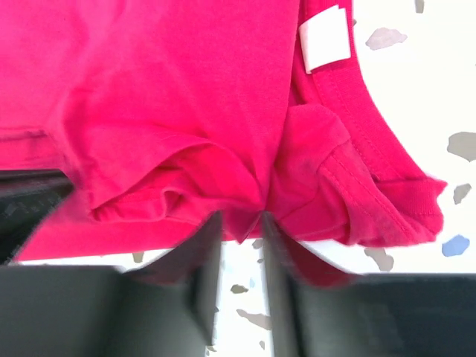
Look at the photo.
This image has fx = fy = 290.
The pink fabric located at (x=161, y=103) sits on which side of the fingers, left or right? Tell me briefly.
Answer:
Going by the photo, left.
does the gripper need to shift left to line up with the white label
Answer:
Nope.
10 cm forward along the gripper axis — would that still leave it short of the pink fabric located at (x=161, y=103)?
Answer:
Nope.
